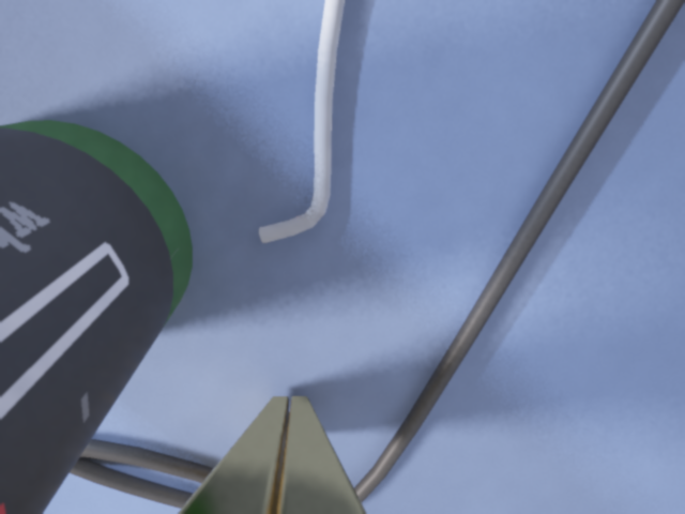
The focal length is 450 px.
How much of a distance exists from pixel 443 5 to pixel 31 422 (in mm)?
99

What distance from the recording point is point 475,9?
9.3 centimetres

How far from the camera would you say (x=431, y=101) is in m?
0.100

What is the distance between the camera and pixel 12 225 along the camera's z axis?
2.37 inches

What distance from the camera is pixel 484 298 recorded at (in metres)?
0.114

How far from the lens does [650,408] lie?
13.4 cm

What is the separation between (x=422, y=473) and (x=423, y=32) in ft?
0.410

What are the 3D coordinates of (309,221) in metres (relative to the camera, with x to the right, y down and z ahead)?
(-0.008, -0.008, 0.106)

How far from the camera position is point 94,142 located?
94 mm

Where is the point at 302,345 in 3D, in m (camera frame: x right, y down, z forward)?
(-0.011, 0.024, 0.123)

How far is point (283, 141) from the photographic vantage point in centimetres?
10.2

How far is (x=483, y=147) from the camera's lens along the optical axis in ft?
0.340

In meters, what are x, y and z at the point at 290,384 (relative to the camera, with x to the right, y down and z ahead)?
(-0.015, 0.036, 0.128)

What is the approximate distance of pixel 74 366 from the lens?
0.199ft
